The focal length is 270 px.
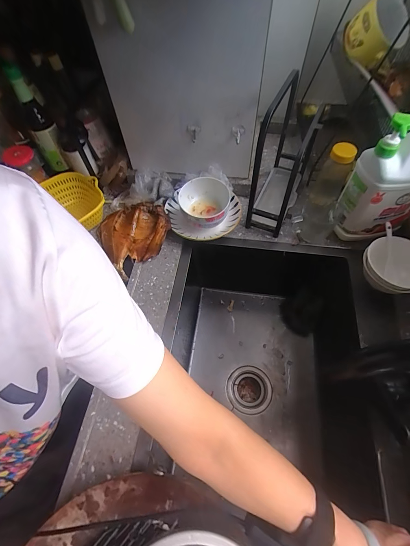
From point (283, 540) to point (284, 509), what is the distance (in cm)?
6.0

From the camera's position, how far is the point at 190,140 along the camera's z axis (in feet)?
2.016

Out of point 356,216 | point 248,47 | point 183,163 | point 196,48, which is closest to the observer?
point 248,47

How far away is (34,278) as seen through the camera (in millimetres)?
154

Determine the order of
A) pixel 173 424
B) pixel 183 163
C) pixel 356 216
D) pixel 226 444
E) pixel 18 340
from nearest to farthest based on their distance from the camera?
1. pixel 18 340
2. pixel 173 424
3. pixel 226 444
4. pixel 356 216
5. pixel 183 163

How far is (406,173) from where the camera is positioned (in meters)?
0.445

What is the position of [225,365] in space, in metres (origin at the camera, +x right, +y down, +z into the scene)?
(0.055, 0.243, 0.700)

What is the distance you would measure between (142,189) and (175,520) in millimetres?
618

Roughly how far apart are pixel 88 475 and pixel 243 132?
682 mm

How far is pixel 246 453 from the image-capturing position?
0.849ft

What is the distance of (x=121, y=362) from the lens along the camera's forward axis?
0.659ft

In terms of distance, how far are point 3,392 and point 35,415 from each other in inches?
1.84

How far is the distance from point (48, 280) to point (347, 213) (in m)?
0.559

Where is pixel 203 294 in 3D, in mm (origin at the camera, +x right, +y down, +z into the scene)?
(-3, 63, 788)

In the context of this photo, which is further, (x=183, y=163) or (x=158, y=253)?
(x=183, y=163)

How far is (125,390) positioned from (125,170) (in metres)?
0.615

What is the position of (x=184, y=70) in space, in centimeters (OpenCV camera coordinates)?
(-4.2, -40.5, 53.4)

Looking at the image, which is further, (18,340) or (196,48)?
(196,48)

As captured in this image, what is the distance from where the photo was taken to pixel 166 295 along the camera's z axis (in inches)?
22.37

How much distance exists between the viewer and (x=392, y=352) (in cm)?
21.3

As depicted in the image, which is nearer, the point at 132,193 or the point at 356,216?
the point at 356,216

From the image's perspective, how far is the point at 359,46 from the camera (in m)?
0.561

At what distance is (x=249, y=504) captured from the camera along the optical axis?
0.858ft
